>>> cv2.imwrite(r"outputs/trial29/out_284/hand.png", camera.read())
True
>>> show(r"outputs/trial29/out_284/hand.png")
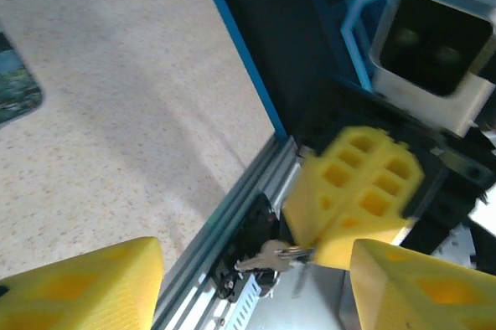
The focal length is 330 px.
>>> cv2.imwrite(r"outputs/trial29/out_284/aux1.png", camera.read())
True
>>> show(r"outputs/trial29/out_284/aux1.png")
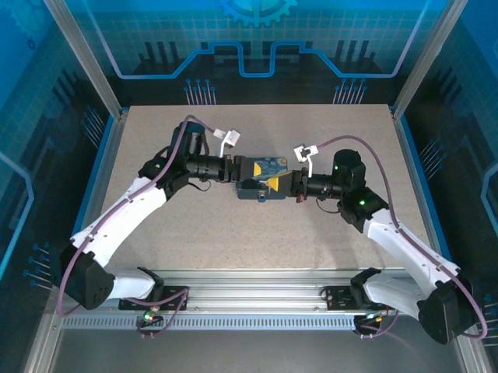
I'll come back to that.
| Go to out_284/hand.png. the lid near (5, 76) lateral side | left |
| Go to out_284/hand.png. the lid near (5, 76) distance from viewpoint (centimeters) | 24.8 |
